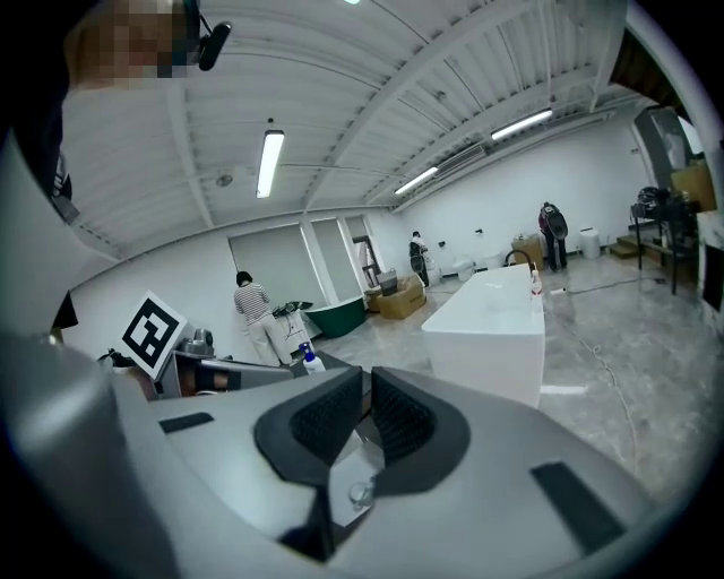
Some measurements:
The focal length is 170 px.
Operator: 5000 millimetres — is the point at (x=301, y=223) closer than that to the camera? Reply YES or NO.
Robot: YES
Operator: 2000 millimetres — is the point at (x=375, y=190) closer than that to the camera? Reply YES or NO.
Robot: NO
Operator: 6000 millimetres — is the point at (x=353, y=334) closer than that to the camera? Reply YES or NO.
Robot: YES
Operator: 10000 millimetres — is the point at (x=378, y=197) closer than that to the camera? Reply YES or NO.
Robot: YES
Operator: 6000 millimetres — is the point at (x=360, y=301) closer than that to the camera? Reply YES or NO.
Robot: YES
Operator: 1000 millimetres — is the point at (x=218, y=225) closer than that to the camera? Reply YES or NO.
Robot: NO
